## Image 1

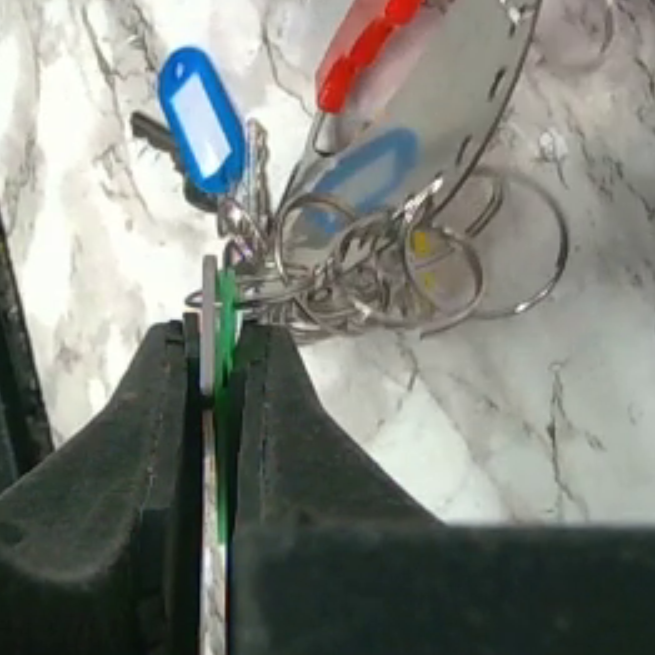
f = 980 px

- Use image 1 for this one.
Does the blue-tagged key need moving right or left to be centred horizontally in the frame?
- right
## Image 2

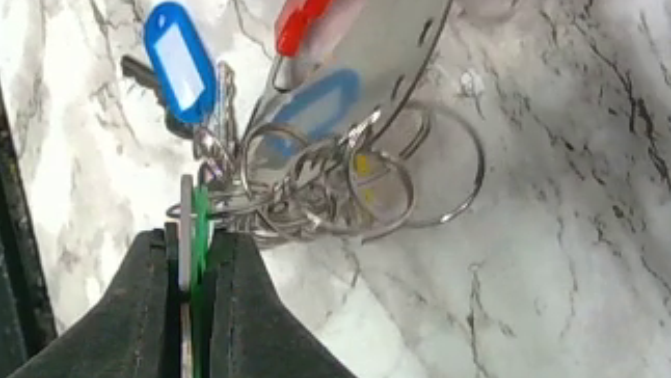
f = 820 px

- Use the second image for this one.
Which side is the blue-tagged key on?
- left
